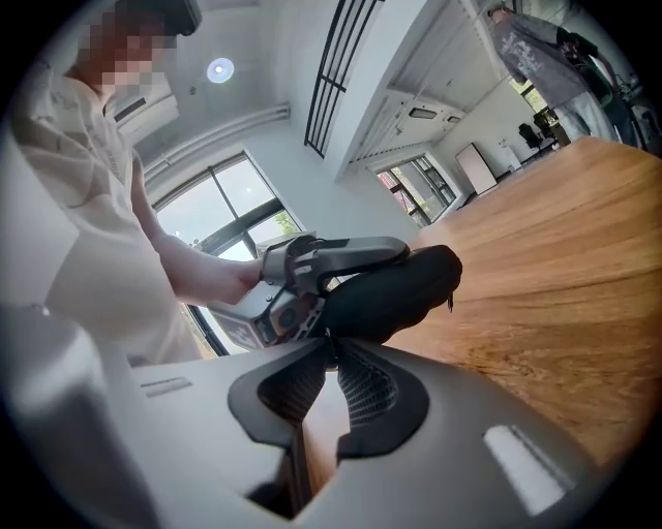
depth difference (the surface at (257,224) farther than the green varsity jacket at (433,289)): Not in this picture.
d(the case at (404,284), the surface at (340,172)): 3.24 m.
